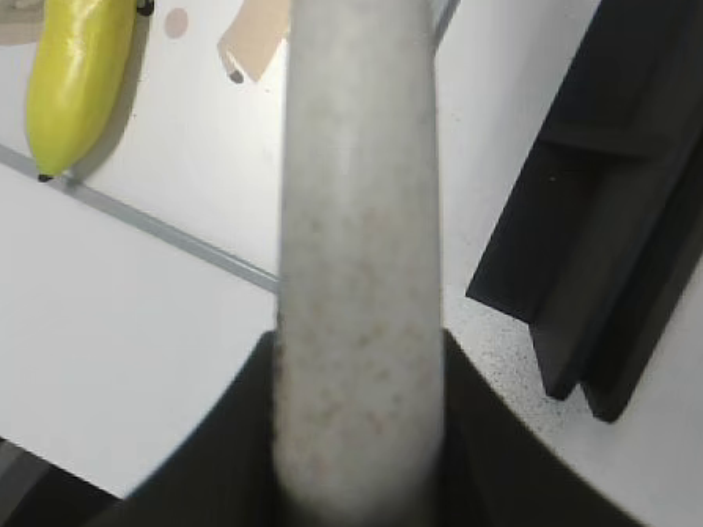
the knife handle near [360, 195] observed depth ... 7.4 cm
depth of point [250, 348] ... 36.0 cm
point [379, 246] camera distance ... 7.4 cm
depth reading for point [180, 47] ... 34.1 cm
point [96, 123] to the knife handle near [360, 195] dist ... 29.2 cm
